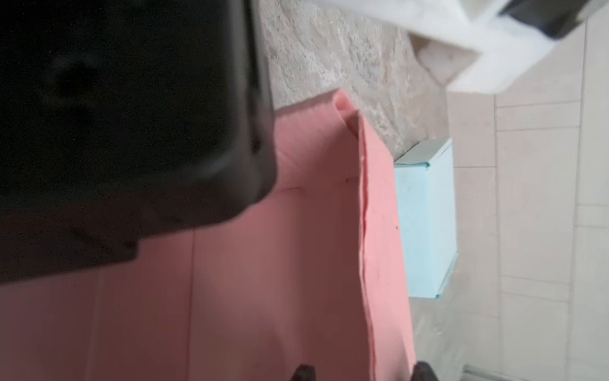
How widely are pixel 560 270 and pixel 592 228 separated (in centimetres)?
9.5

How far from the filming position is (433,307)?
51.1cm

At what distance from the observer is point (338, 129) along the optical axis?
10.1cm

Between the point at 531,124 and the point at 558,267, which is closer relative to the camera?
the point at 531,124

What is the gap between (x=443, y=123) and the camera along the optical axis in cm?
53.3

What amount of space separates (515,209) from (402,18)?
25.18 inches

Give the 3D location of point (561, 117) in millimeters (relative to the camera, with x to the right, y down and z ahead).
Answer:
(402, -106, 488)

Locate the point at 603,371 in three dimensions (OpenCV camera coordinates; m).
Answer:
(0.571, 0.323, 0.587)

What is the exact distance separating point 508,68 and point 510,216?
23.91 inches

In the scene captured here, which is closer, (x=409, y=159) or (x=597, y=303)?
(x=409, y=159)

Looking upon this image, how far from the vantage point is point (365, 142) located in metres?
0.094

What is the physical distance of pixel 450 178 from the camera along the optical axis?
0.410 meters

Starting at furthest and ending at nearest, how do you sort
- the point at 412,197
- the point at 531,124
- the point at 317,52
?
the point at 531,124 > the point at 412,197 > the point at 317,52

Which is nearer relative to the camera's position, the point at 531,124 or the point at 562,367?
the point at 531,124

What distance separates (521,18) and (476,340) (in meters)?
0.813

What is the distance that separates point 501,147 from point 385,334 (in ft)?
1.897

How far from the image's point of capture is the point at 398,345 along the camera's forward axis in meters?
0.089

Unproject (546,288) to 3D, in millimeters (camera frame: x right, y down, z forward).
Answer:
(456, 174, 596)

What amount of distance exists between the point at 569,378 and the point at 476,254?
0.990 feet

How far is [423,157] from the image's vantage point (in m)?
0.360

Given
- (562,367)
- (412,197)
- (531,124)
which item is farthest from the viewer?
(562,367)

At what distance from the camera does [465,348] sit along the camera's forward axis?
74.3 cm

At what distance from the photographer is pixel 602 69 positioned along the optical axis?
0.438 metres
